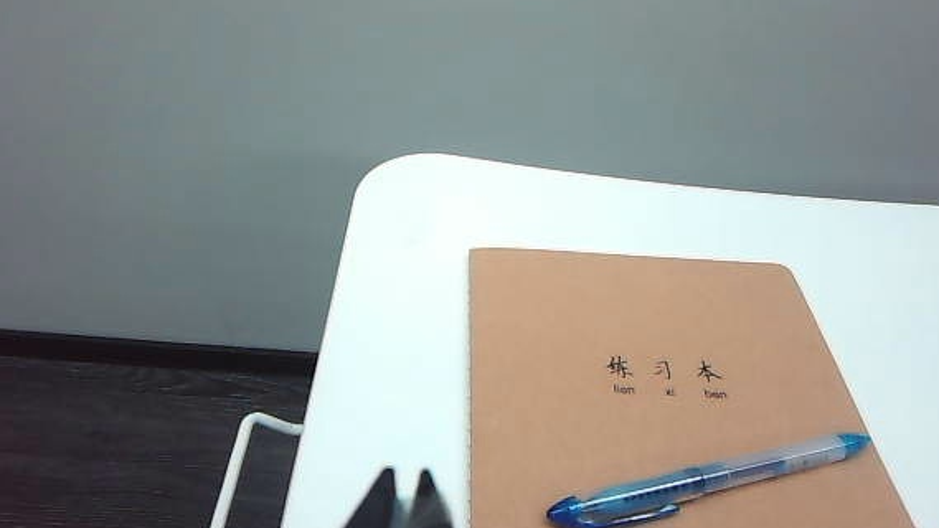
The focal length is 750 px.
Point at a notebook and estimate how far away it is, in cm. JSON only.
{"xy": [621, 368], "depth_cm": 35.6}
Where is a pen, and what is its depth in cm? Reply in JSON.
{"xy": [647, 500], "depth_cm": 29.5}
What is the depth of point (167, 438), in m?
1.09
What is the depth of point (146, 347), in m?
1.16
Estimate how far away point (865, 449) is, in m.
0.33
